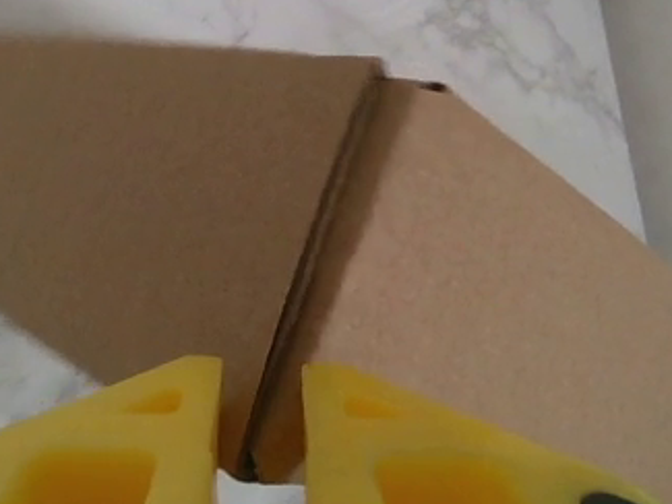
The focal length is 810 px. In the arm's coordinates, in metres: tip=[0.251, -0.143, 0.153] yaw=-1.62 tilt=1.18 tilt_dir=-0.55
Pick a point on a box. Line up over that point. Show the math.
Box: pixel (114, 197)
Spot straight below the gripper: (252, 404)
Offset right in the picture ≈ 0.000 m
Offset up in the picture ≈ 0.034 m
Picture right, in the arm's axes = (cos(yaw), sin(yaw)) = (cos(-1.62), sin(-1.62)) = (-0.049, -0.999)
Picture up, in the arm's axes = (-sin(yaw), cos(yaw)) = (0.999, -0.049)
Move = offset right · picture right + offset up · picture up = 0.000 · (-0.049, -0.999) + 0.034 · (0.999, -0.049) = (0.034, -0.002) m
New position = tip + move = (0.251, -0.143) + (0.034, -0.002) = (0.285, -0.145) m
Length of the move = √(0.034² + (-0.002)²) = 0.034 m
Lined up already (within 0.02 m)? 0.034 ≥ 0.02, so no
